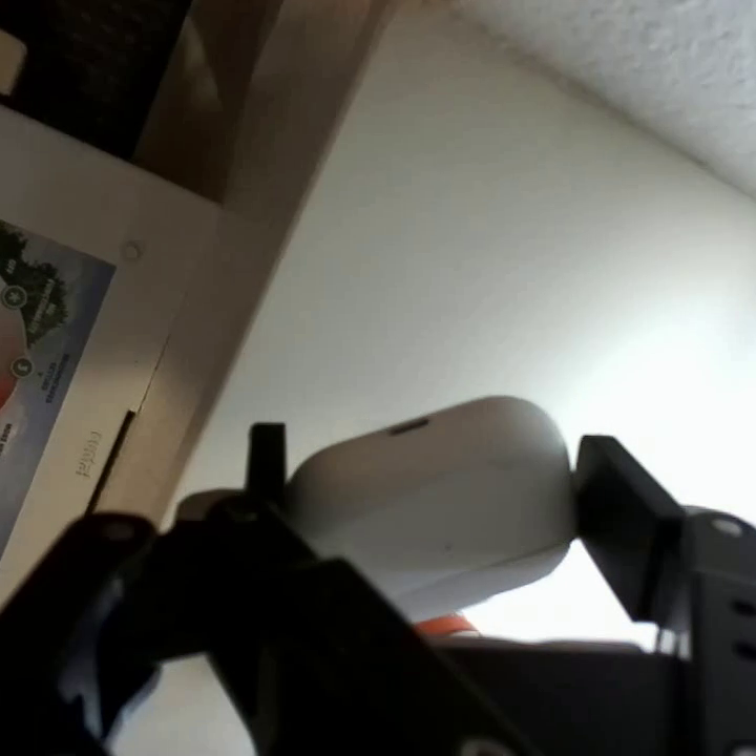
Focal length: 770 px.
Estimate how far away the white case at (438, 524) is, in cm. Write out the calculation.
True size ≈ 4.1 cm
Endpoints: (405, 421), (465, 607)
Size in the image = √((465 - 405)² + (607 - 421)²) = 195 px
Distance = focal length × true size / size in the image = 770 × 4.1 / 195 = 16.2 cm
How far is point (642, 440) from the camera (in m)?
0.317
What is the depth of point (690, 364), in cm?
31.4
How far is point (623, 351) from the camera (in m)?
0.302
